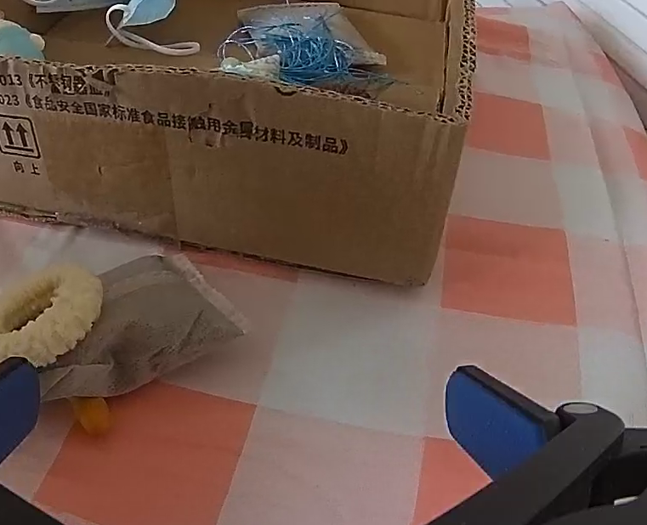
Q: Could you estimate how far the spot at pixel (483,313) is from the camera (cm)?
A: 24
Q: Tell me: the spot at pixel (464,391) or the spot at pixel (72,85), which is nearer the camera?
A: spot at pixel (464,391)
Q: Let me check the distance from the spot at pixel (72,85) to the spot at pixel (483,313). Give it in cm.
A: 17
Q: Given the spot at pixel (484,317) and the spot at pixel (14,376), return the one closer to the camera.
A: spot at pixel (14,376)
